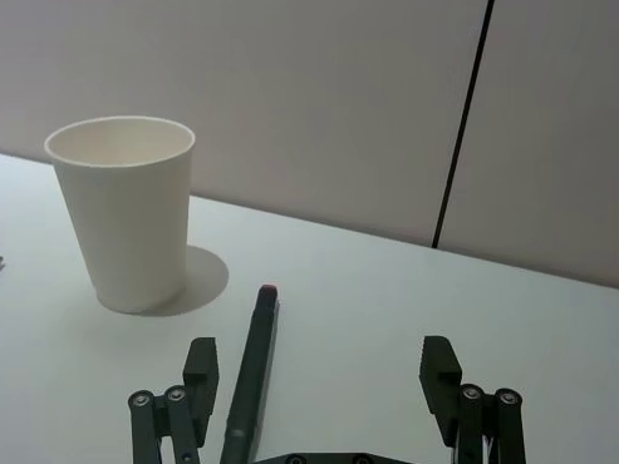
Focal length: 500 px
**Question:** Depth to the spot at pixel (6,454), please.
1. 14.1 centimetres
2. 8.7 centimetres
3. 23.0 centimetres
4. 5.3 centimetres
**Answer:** 3

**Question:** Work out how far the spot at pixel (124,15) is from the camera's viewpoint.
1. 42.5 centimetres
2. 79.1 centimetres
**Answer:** 1

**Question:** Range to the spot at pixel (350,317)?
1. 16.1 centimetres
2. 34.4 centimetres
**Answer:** 2

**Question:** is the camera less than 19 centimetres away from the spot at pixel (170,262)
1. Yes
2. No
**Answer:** 2

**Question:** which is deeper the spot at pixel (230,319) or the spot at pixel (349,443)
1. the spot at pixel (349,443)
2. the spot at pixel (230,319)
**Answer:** 2

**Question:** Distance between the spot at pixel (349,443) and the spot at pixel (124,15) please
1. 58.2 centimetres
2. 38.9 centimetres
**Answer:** 2

